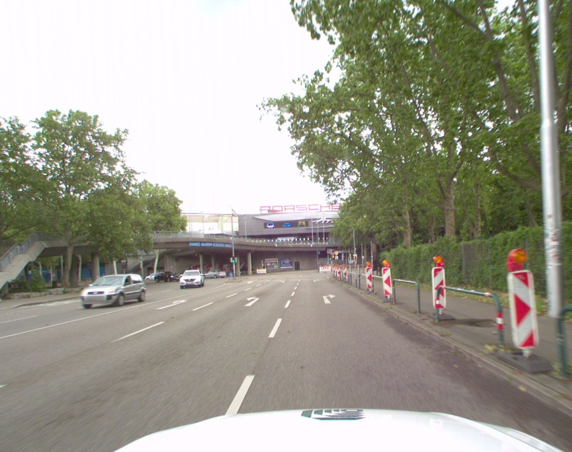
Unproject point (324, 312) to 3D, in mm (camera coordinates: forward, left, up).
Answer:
(12067, -1303, -2792)

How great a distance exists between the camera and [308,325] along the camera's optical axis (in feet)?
31.7

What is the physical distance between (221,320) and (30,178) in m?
30.5

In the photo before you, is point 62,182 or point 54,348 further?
point 62,182

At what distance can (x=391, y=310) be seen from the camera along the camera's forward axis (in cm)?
1113

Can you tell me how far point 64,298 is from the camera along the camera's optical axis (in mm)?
29598

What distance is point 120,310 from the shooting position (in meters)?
16.2

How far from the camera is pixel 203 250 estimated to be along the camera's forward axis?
7633cm

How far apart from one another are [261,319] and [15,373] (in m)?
6.06

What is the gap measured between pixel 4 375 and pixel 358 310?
9088 mm

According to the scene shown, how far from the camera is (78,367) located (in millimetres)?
6324

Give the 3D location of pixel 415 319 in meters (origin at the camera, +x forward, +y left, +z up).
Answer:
(9.02, -3.25, -2.30)

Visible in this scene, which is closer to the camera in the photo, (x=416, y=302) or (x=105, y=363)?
(x=105, y=363)

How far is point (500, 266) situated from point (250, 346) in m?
9.81

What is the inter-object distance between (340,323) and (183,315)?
577cm

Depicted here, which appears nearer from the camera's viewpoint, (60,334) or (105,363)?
(105,363)

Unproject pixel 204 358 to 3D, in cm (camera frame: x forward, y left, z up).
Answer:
(649, 136, -224)

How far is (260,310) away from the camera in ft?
45.0

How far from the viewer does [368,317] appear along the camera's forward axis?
10.6m

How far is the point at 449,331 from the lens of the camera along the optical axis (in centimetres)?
707

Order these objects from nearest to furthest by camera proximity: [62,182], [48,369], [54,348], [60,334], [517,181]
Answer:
[48,369], [54,348], [60,334], [517,181], [62,182]

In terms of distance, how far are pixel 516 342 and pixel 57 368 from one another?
23.1 ft

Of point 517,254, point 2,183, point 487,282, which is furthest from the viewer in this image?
point 2,183
